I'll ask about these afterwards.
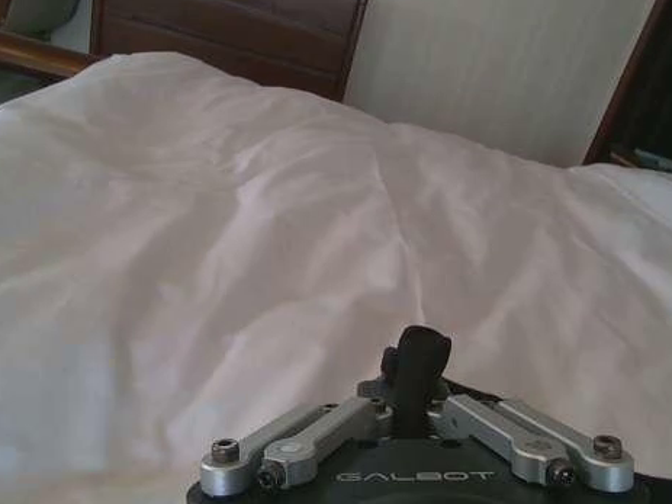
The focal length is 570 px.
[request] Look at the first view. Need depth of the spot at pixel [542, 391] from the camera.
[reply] 442 millimeters
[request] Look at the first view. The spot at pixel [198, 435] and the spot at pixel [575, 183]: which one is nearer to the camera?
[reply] the spot at pixel [198, 435]
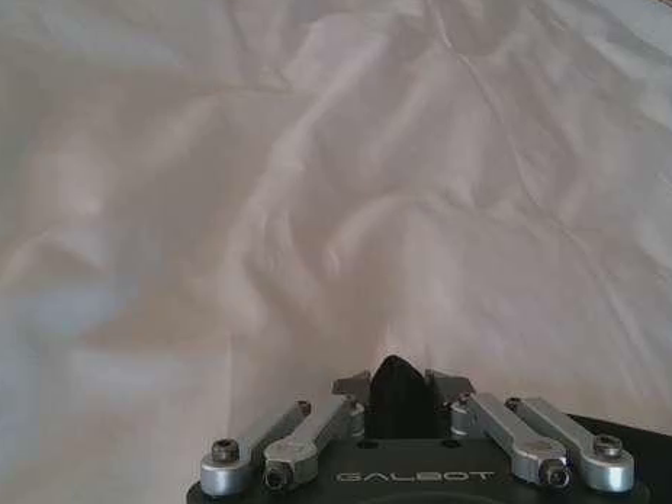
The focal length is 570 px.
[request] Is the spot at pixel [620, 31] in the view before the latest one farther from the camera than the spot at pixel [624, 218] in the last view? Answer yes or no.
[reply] yes
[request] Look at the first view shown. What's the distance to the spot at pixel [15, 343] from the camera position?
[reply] 345 millimeters
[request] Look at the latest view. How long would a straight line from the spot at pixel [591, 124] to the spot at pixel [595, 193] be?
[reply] 157 millimeters
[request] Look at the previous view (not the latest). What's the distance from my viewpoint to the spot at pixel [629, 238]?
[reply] 881 millimeters
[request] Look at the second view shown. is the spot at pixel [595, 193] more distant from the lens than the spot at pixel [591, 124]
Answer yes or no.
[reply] no
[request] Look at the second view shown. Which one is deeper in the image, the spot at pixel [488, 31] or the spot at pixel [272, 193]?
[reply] the spot at pixel [488, 31]
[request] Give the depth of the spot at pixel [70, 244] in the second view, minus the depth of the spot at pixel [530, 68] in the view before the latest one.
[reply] -3002 millimeters
